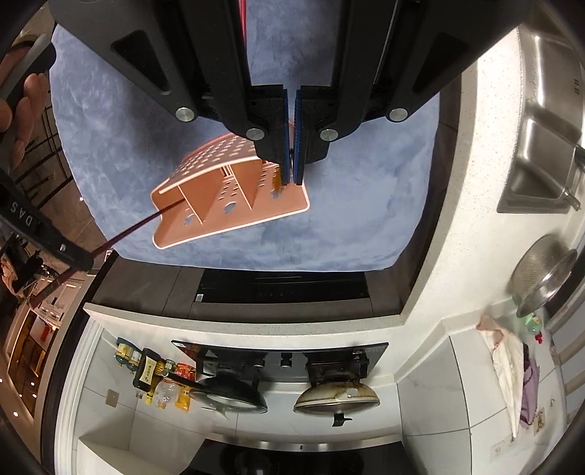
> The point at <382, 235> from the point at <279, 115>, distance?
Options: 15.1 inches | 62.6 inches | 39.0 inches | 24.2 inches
15.1 inches
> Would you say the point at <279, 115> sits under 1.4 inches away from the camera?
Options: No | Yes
No
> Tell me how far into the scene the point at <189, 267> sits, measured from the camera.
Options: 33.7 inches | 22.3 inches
33.7 inches
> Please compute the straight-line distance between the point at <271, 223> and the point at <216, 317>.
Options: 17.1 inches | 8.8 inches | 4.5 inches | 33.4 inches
17.1 inches
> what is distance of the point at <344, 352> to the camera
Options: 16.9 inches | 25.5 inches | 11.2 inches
25.5 inches
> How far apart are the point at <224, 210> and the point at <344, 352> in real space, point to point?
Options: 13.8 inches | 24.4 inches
24.4 inches
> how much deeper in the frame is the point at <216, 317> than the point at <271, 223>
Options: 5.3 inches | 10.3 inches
10.3 inches
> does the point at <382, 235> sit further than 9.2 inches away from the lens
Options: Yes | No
Yes
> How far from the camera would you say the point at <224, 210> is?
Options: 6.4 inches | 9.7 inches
9.7 inches
